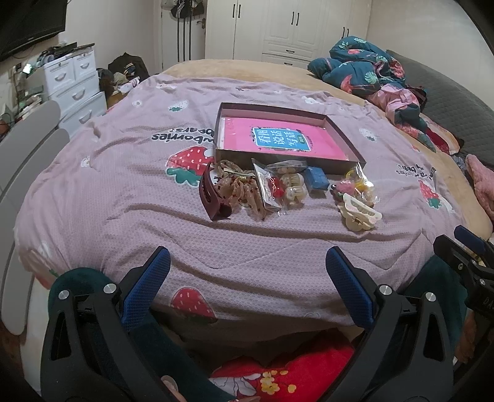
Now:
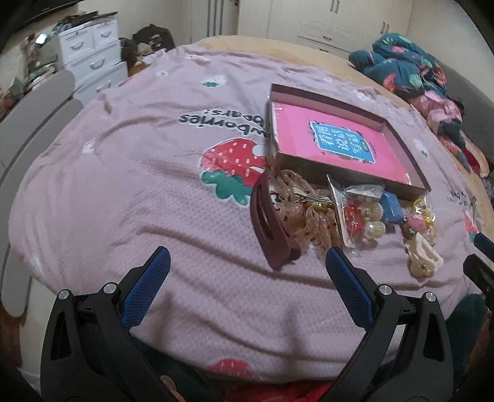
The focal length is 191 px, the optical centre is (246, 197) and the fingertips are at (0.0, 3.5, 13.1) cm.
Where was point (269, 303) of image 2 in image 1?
[210, 243]
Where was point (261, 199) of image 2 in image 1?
[204, 179]
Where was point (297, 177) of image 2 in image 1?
[230, 163]
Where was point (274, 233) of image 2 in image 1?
[211, 198]
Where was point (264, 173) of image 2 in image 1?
[207, 165]
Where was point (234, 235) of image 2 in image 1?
[188, 203]
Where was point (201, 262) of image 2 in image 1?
[165, 221]
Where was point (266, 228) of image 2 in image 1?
[207, 197]
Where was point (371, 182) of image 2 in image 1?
[291, 159]
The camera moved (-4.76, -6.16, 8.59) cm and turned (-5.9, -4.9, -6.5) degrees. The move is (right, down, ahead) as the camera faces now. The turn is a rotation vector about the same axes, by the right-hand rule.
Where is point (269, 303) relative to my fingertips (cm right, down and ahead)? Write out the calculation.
Same point in image 1: (210, 243)
Lens distortion: too large to triangulate
Depth ~ 14.3 cm
Right of the camera ~ 1.9 cm
Down from the camera ~ 9.1 cm
Offset = (right, down, depth) - fingertips = (1.9, 9.1, 14.3) - (0.0, 3.5, 13.1) = (1.9, 5.6, 1.2) cm
Is that point where the fingertips would close? no
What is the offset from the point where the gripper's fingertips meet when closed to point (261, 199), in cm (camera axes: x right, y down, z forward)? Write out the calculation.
Same point in image 1: (204, 179)
Lens distortion: small
Without the rotation = (204, 179) rotated by (5.9, 4.9, 6.5) degrees = (224, 156)
Shift in y = 156 - 199 = -43 px
Pixels from centre = 156 - 197 = -41 px
Depth = (focal length * move down - pixels from centre * move ahead) / shift = (191 * (-6.16) - (-41) * 8.59) / (-43) = (-1176.56 - (-352.19)) / (-43) = -824.37 / (-43) = 19.2 cm
Right of the camera = (x - centre x) * depth / focal length = (261 - 246) * 19.2 / 191 = 1.5 cm
Down from the camera = (y - centre y) * depth / focal length = (199 - 197) * 19.2 / 191 = 0.2 cm
Offset = (right, down, depth) - fingertips = (1.5, 0.2, 19.2) - (0.0, 3.5, 13.1) = (1.5, -3.3, 6.1) cm
Is that point where the fingertips would close? no
